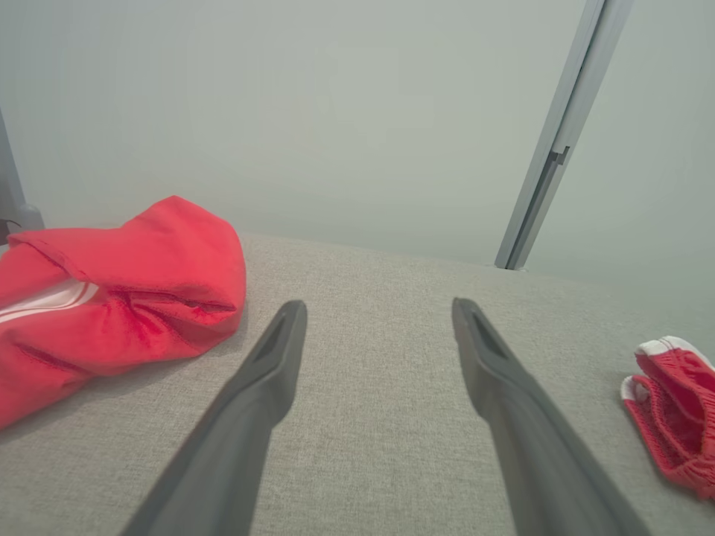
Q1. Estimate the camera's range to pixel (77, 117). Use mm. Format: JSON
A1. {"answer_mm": 674}

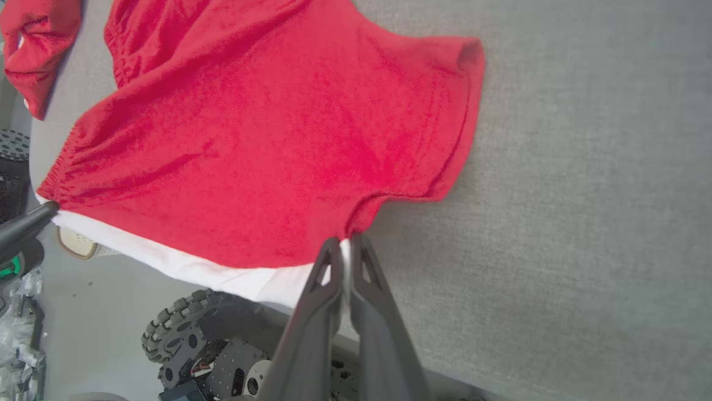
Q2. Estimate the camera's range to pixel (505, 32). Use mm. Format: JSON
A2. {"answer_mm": 144}

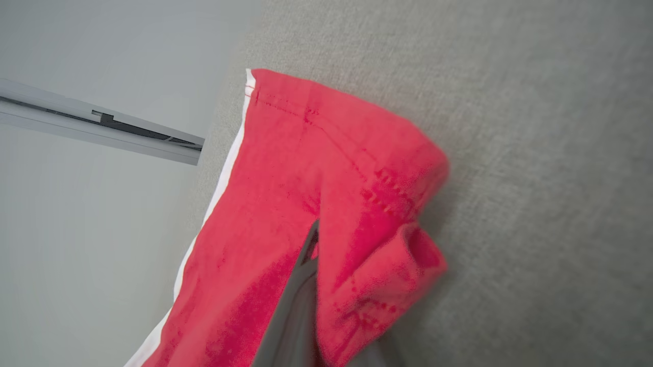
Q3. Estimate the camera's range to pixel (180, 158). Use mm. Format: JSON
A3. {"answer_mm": 598}

